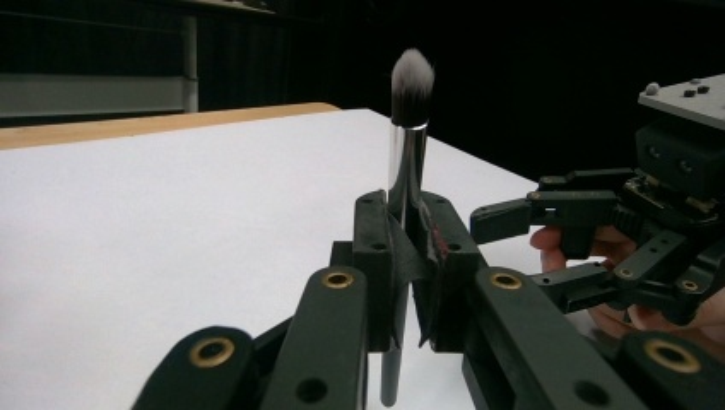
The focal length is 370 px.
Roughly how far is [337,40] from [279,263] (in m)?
1.394

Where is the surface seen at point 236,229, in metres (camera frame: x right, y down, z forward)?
(-0.098, 0.019, 0.288)

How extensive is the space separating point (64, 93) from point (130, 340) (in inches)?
64.07

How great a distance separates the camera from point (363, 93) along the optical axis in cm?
155.8

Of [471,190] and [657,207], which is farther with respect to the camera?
[471,190]

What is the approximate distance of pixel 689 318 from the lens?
17.0 centimetres

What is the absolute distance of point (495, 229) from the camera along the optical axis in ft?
0.750

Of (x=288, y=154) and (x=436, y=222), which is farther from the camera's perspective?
(x=288, y=154)

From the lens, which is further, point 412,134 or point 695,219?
point 695,219

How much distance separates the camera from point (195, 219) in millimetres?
288

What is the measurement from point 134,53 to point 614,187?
1.756m

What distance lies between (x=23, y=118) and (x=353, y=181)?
62.14 inches

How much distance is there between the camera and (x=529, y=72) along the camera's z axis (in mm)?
1052

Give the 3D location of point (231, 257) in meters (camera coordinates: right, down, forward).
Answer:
(-0.092, 0.036, 0.259)

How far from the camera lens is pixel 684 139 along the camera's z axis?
0.625ft

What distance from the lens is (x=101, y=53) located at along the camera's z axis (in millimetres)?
1409

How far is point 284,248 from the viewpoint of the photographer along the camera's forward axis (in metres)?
0.280

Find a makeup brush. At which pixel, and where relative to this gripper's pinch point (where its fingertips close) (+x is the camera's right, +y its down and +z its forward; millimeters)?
[407, 144], offset (1, -22, -23)
